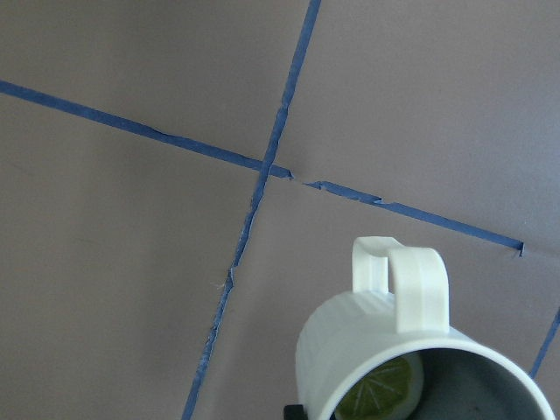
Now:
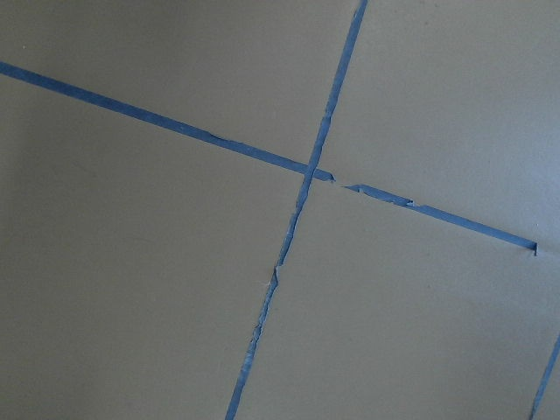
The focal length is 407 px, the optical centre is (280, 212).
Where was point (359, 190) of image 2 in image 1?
[320, 187]
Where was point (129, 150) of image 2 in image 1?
[67, 148]
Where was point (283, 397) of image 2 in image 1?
[241, 397]
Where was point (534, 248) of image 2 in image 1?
[520, 248]
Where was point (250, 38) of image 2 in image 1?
[194, 23]
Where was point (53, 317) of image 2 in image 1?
[1, 317]
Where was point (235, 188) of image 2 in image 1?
[183, 187]
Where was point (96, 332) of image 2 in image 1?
[45, 332]
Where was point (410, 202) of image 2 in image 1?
[379, 200]
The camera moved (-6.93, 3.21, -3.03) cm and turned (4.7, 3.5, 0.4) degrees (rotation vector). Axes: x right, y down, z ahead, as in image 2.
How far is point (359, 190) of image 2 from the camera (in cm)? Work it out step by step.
Match in image 1: (320, 187)
Lens distortion: small
With the camera's turn undone = (320, 187) rotated by (-4.7, -3.5, -0.4) degrees = (295, 220)
Shift in x = 295 - 359 = -64 px
Pixels from centre = 295 - 280 = 15 px
Depth = (focal length * move right - pixels from centre * move ahead) / shift = (407 * (-6.93) - 15 * (-3.03)) / (-64) = (-2820.51 - (-45.45)) / (-64) = -2775.06 / (-64) = 43.4 cm
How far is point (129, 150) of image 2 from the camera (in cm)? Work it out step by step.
Match in image 1: (67, 148)
Lens distortion: small
With the camera's turn undone = (67, 148) rotated by (-4.7, -3.5, -0.4) degrees = (36, 182)
Shift in x = 36 - 129 = -93 px
Pixels from centre = 36 - 280 = -244 px
Depth = (focal length * move right - pixels from centre * move ahead) / shift = (407 * (-6.93) - (-244) * (-3.03)) / (-93) = (-2820.51 - 739.32) / (-93) = -3559.83 / (-93) = 38.3 cm
